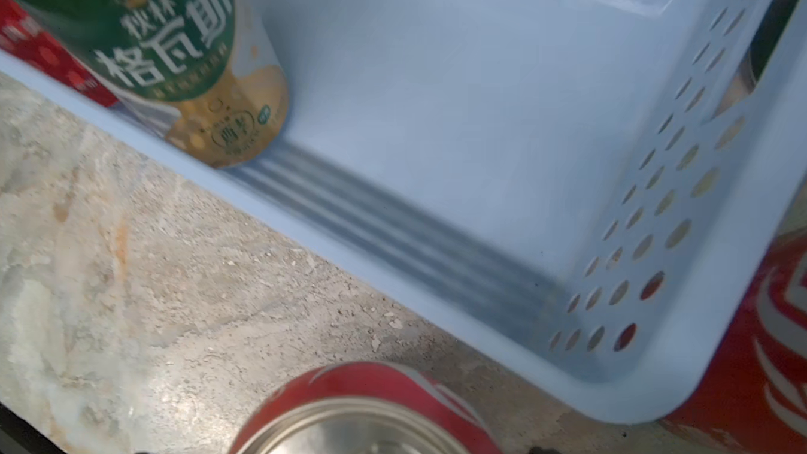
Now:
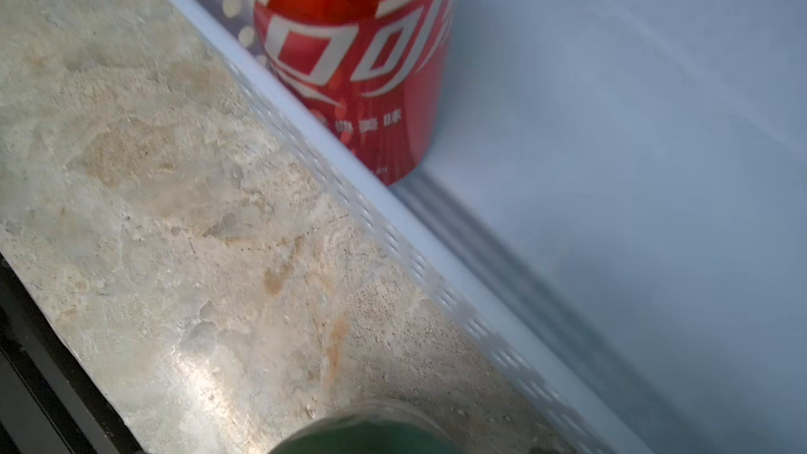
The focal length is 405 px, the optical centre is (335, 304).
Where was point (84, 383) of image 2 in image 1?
out of view
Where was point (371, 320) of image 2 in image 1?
[145, 214]
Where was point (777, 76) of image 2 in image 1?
out of view
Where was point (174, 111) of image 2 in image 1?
out of view
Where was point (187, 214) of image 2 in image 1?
out of view
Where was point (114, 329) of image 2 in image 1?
out of view
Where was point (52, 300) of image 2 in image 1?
out of view
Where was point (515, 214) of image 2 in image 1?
hidden
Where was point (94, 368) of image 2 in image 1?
out of view
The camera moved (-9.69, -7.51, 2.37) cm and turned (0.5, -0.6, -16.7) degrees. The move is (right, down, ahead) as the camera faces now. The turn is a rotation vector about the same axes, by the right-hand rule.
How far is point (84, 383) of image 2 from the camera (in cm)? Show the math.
Match in image 1: out of view, so can't triangulate
Estimated depth ≈ 20.1 cm
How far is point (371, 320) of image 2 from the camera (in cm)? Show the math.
Match in image 1: (145, 214)
Lens distortion: small
With the camera's turn undone = (145, 214) rotated by (-0.5, 0.6, 16.7) degrees = (184, 168)
Shift in x = 184 − 371 = -187 px
Pixels from centre = 184 − 335 = -151 px
Depth = (focal length × move right − pixels from centre × move ahead) ÷ shift = (405 × (-9.69) − (-151) × 2.37) ÷ (-187) = (-3924.45 − (-357.87)) ÷ (-187) = -3566.58 ÷ (-187) = 19.1 cm
